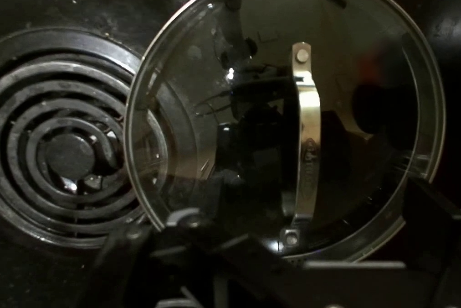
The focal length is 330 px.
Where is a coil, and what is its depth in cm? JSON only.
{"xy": [69, 156], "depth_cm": 24.8}
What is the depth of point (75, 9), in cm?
22.5
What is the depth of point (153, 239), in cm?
11.0
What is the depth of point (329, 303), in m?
0.072
